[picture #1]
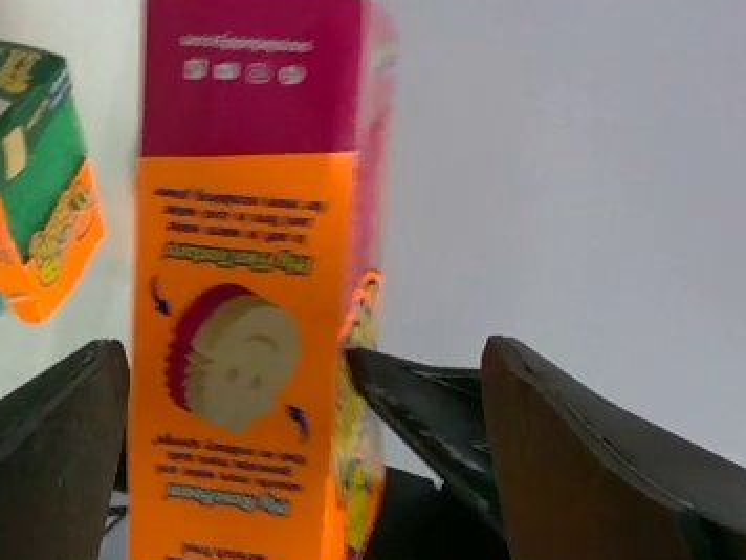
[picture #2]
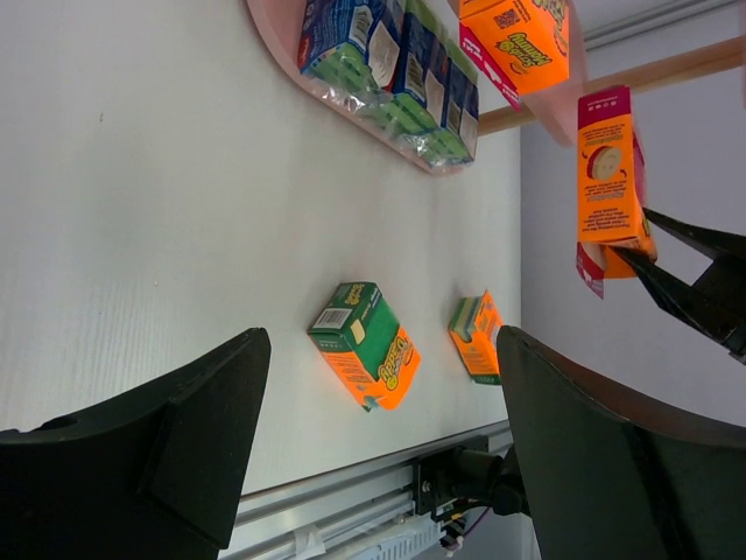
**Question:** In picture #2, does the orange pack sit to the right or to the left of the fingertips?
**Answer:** right

